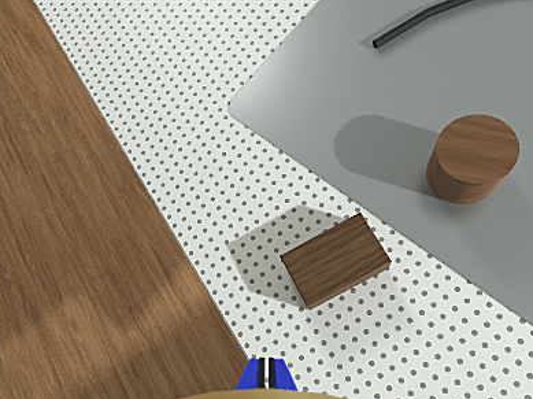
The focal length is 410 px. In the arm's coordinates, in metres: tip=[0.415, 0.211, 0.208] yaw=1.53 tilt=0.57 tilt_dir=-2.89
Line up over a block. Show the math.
Block: at (336, 261)
Spot straight below the gripper: (311, 365)
Offset right in the picture ≈ 0.020 m
Offset up in the picture ≈ 0.069 m
Picture right, in the arm's axes = (cos(yaw), sin(yaw)) = (cos(1.53), sin(1.53)) = (0.041, 0.999)
Picture up, in the arm's axes = (-sin(yaw), cos(yaw)) = (-0.999, 0.041)
Move = offset right × picture right + offset up × picture up = 0.020 × (0.041, 0.999) + 0.069 × (-0.999, 0.041) = (-0.068, 0.023) m
Target = tip + move = (0.415, 0.211) + (-0.068, 0.023) = (0.347, 0.234) m
Length of the move = √((-0.068)² + 0.023²) = 0.072 m
Lined up to begin with (within 0.02 m)? 0.072 ≥ 0.02, so no
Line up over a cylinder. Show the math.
Cylinder: at (472, 158)
Spot straight below the gripper: (311, 365)
Offset right in the picture ≈ 0.108 m
Offset up in the picture ≈ 0.130 m
Picture right, in the arm's axes = (cos(yaw), sin(yaw)) = (cos(1.53), sin(1.53)) = (0.041, 0.999)
Picture up, in the arm's axes = (-sin(yaw), cos(yaw)) = (-0.999, 0.041)
Move = offset right × picture right + offset up × picture up = 0.108 × (0.041, 0.999) + 0.130 × (-0.999, 0.041) = (-0.125, 0.113) m
Target = tip + move = (0.415, 0.211) + (-0.125, 0.113) = (0.290, 0.324) m
Length of the move = √((-0.125)² + 0.113²) = 0.169 m
Lined up to begin with (within 0.02 m)? 0.169 ≥ 0.02, so no
